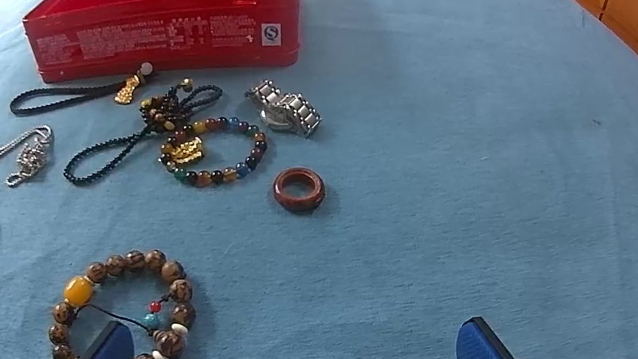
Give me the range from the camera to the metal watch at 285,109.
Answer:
26.0cm
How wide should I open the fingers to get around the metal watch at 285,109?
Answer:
2.7cm
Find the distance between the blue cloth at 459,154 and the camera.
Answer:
26.2cm
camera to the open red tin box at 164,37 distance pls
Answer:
29.5cm
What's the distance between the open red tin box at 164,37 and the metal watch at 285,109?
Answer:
12.9cm
